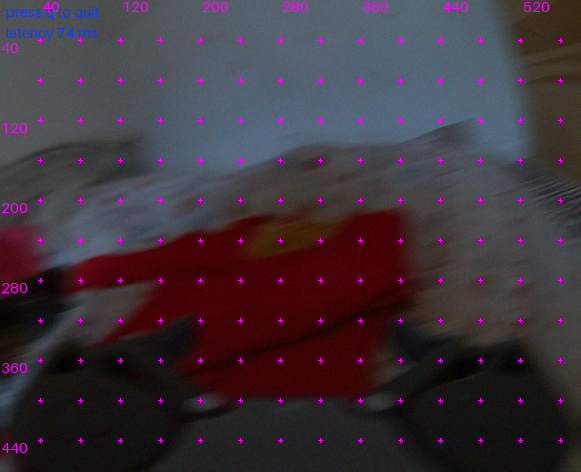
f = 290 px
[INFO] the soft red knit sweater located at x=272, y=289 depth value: 0.33 m
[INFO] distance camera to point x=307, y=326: 0.26 m
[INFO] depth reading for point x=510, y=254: 0.28 m
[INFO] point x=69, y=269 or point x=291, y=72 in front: point x=69, y=269
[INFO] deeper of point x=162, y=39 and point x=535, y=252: point x=162, y=39
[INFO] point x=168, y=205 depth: 0.72 m
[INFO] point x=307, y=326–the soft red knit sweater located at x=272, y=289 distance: 0.08 m
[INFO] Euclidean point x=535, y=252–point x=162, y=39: 2.08 m
